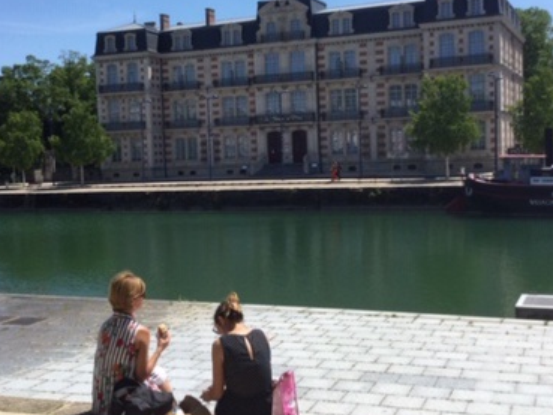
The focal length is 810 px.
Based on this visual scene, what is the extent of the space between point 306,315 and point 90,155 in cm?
4798

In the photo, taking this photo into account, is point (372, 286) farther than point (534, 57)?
No

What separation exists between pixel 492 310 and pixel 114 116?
162ft

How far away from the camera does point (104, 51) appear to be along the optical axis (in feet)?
201

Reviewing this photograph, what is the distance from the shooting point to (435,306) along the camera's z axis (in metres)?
16.2

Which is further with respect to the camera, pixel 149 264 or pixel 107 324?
pixel 149 264

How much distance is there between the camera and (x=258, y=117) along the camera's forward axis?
5740 centimetres

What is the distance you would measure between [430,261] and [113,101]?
42.2 metres

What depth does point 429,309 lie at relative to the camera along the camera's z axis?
1586 centimetres

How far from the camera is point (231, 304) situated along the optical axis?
578 cm

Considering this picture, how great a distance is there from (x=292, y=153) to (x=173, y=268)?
112 ft

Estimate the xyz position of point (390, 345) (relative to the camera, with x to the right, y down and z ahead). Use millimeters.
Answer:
(1276, 1546, 9156)

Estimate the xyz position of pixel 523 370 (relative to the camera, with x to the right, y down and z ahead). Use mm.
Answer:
(2404, 1588, 7982)

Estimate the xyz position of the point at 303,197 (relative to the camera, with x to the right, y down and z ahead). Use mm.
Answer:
(1394, -549, 41996)

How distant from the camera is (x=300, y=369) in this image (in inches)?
324

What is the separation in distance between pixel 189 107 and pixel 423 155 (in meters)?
18.3

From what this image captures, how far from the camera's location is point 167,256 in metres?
26.4

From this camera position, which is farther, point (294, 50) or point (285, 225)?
point (294, 50)

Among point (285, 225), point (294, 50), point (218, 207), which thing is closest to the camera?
point (285, 225)

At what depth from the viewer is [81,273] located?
2285 centimetres

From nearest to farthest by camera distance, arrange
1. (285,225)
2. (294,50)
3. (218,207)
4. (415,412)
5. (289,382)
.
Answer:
(289,382) → (415,412) → (285,225) → (218,207) → (294,50)

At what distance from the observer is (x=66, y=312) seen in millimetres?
11658

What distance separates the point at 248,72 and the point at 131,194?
16.2 metres
